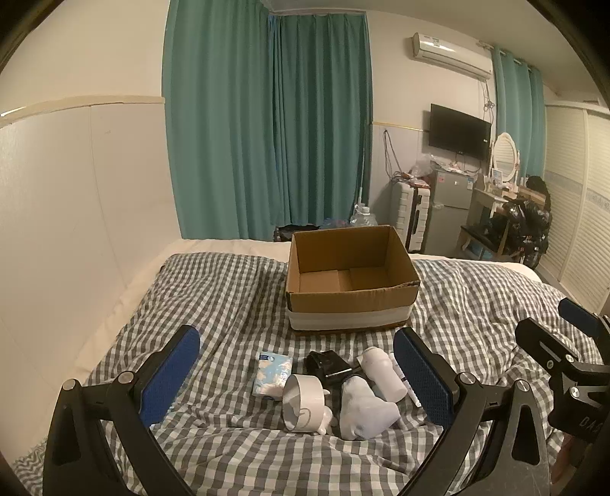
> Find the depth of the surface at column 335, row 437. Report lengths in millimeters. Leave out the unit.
221
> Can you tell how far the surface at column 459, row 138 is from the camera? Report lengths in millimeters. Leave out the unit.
1646
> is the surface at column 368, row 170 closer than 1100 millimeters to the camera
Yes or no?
No.
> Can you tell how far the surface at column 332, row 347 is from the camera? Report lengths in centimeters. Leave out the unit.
39.0
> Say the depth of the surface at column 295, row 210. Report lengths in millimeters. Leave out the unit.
2475
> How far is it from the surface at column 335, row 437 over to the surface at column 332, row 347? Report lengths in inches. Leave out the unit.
7.1
